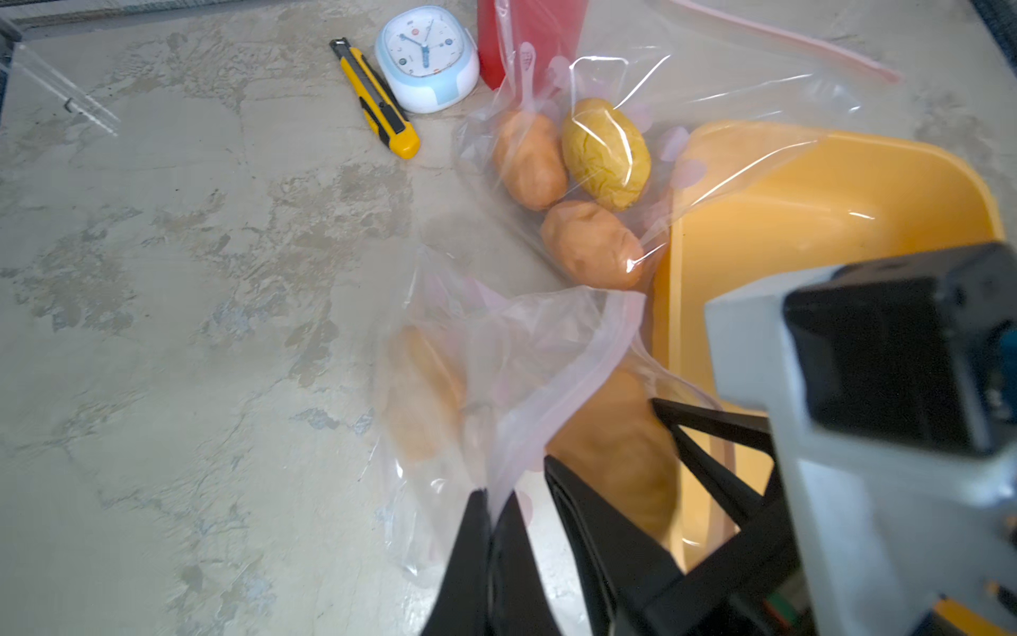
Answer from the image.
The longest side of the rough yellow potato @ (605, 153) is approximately 3.2 inches.
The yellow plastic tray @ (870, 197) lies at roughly 13.1 inches from the camera.
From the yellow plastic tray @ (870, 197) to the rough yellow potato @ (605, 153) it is 10.9 inches.
